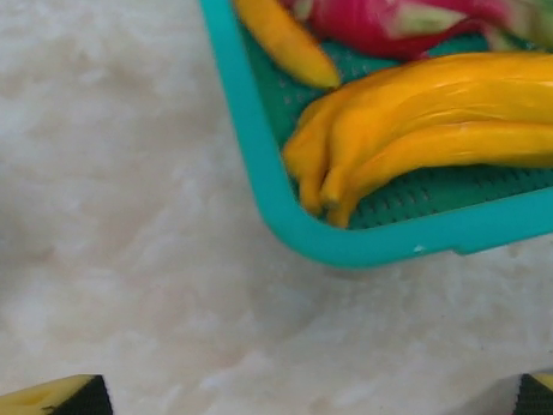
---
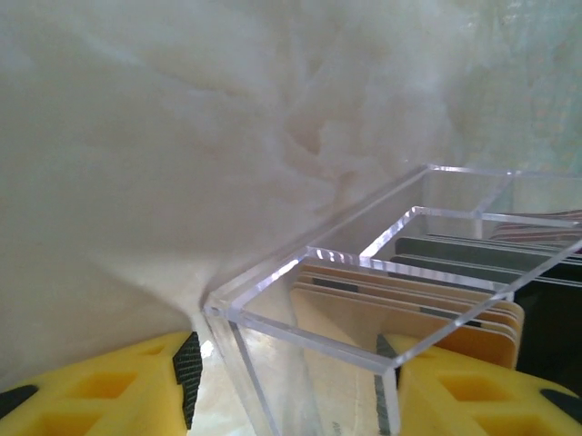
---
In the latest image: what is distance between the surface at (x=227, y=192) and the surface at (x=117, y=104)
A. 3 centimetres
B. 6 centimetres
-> A
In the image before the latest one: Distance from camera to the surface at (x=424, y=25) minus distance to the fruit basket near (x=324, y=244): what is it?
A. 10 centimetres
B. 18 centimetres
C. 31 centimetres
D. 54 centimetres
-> A
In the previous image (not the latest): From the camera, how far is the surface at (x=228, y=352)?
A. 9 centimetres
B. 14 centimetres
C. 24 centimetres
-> C
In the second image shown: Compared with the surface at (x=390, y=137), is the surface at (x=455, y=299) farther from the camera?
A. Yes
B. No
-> B
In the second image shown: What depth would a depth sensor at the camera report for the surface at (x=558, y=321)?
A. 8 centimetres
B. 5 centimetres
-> A
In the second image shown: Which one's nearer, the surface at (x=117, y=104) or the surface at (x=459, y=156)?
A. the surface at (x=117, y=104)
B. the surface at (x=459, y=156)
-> A
